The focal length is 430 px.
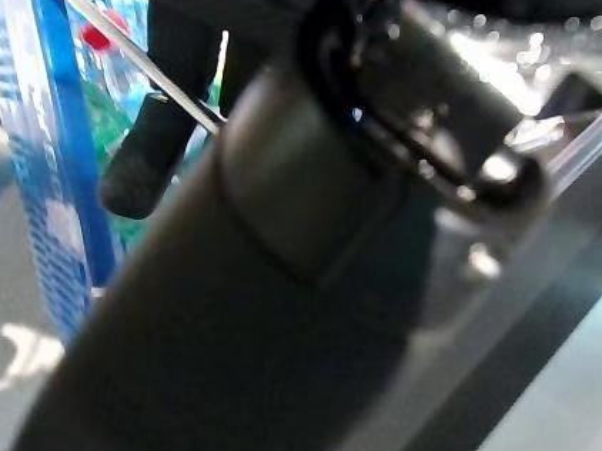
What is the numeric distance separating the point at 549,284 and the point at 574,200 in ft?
0.508

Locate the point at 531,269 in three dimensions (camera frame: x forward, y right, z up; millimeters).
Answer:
(699, 389, -74)

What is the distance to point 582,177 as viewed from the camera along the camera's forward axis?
715 millimetres

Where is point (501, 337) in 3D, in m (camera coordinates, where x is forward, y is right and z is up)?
(0.698, 0.333, -0.186)

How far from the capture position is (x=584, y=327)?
2.581 feet

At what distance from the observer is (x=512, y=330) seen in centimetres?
70.9

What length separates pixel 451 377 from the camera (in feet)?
2.170

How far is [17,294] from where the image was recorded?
51.6 cm

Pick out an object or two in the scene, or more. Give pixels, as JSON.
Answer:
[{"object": "red cap", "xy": [96, 37]}]

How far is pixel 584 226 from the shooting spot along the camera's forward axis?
746mm

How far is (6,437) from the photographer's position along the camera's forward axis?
1.776 ft

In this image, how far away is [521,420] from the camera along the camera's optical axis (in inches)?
28.40
